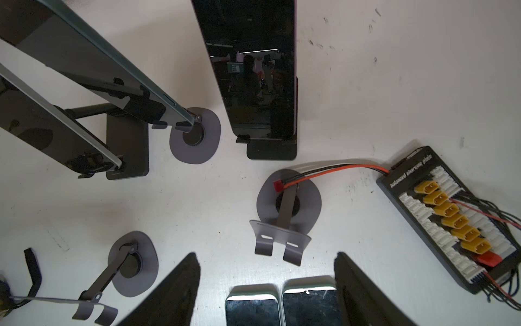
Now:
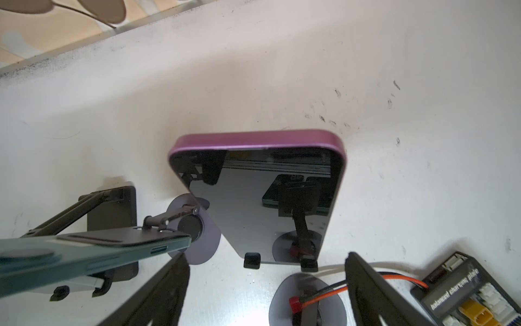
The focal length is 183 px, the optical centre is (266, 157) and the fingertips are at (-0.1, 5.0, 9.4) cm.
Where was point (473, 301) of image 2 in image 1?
[425, 180]
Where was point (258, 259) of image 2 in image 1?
[248, 138]
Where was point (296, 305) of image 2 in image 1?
[279, 186]
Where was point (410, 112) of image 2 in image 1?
[388, 36]
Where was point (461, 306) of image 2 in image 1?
[416, 187]
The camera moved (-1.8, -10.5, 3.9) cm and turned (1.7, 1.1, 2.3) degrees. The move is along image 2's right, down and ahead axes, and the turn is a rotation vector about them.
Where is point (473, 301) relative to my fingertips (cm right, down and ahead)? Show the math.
Same point in image 1: (425, 180)
Lens distortion: small
With the camera's turn undone = (425, 180) rotated by (-1.7, -1.1, -2.3) degrees = (420, 179)
Disparity in y = 179 − 301 = -122 px
Pixels from centre = 179 − 157 = 22 px
Depth = (focal length × move down − pixels from centre × move ahead) / disparity = (183 × (-10.5) − 22 × 3.9) / (-122) = (-1921.5 − 85.8) / (-122) = -2007.3 / (-122) = 16.5 cm
Right of the camera ≈ 18.6 cm
Down from the camera ≈ 12.2 cm
Offset = (right, down, depth) − fingertips = (18.6, 12.2, 16.5) − (-0.1, 5.0, 9.4) = (18.7, 7.2, 7.1) cm
If I closed now, would that point be between the fingertips? no
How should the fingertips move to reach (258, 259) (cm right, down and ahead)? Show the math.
Same point in image 1: (248, 138)
Lens distortion: small
With the camera's turn undone = (248, 138) rotated by (-1.7, -1.1, -2.3) degrees = (244, 144)
Disparity in y = 144 − 259 = -115 px
Pixels from centre = 144 − 157 = -13 px
Depth = (focal length × move down − pixels from centre × move ahead) / disparity = (183 × (-10.5) − (-13) × 3.9) / (-115) = (-1921.5 − (-50.7)) / (-115) = -1870.8 / (-115) = 16.3 cm
Right of the camera ≈ -0.7 cm
Down from the camera ≈ 8.5 cm
Offset = (right, down, depth) − fingertips = (-0.7, 8.5, 16.3) − (-0.1, 5.0, 9.4) = (-0.6, 3.5, 6.9) cm
If I closed now, would that point be between the fingertips? no
